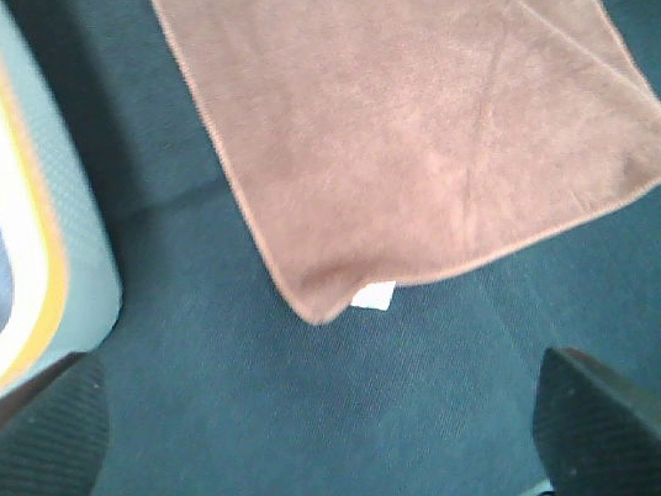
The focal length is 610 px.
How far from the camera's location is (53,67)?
0.443m

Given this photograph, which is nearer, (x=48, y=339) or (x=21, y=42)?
(x=48, y=339)

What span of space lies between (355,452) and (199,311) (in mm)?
145

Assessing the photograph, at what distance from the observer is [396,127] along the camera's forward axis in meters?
0.457

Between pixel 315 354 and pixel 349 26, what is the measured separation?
0.249m

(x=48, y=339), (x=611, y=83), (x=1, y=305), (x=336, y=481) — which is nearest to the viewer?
(x=48, y=339)

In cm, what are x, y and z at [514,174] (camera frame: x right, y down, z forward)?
(13.8, -5.5, 45.9)

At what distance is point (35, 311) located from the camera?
0.777ft

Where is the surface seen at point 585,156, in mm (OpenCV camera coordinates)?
(193, -70, 466)

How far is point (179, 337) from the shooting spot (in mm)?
424

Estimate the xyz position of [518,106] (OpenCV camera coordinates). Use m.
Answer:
(0.144, -0.108, 0.467)

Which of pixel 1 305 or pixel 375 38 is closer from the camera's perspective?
pixel 1 305

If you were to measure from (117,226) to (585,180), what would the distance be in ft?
1.136

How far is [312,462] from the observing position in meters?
0.420

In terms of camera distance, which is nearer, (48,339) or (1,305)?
(48,339)

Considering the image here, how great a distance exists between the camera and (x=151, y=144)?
0.441 meters

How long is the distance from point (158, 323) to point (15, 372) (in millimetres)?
187

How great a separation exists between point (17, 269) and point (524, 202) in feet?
1.140

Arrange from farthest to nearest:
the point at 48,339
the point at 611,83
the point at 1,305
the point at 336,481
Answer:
1. the point at 611,83
2. the point at 336,481
3. the point at 1,305
4. the point at 48,339

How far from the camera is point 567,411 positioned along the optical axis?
109 millimetres

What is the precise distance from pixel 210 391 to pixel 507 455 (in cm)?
21.1

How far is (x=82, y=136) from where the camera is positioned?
0.438 metres

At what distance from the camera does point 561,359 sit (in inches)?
4.41
